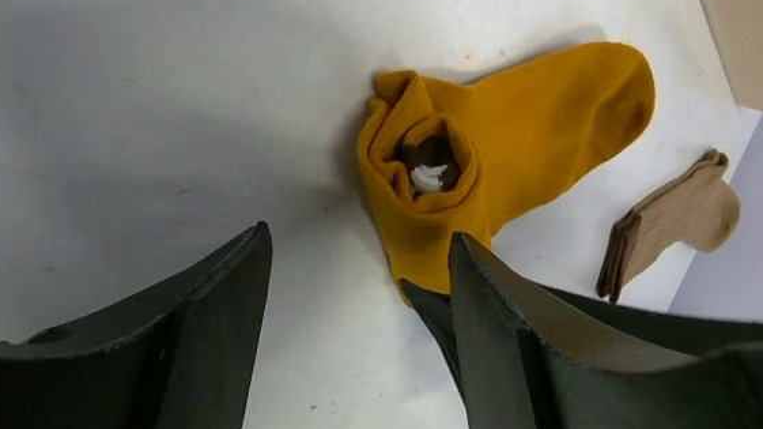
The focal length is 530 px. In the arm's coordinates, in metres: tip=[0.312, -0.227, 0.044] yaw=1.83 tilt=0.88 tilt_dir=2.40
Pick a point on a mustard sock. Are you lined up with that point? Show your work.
Mustard sock: at (544, 127)
Spot straight below the gripper: (289, 200)
Gap right in the picture ≈ 0.135 m
Gap up in the picture ≈ -0.007 m, ignoring height (the point only appears above the landing spot because of the viewpoint)
Picture right, in the arm's axes = (cos(yaw), sin(yaw)) = (cos(1.83), sin(1.83)) = (-0.256, 0.967)
Picture up, in the arm's axes = (-sin(yaw), cos(yaw)) = (-0.967, -0.256)
Move = gap right · picture right + gap up · picture up = 0.135 · (-0.256, 0.967) + (-0.007) · (-0.967, -0.256) = (-0.028, 0.132) m
New position = tip + move = (0.312, -0.227) + (-0.028, 0.132) = (0.284, -0.095) m
Distance to move = √((-0.028)² + 0.132²) = 0.135 m
Lined up (within 0.02 m)? 0.135 ≥ 0.02, so no
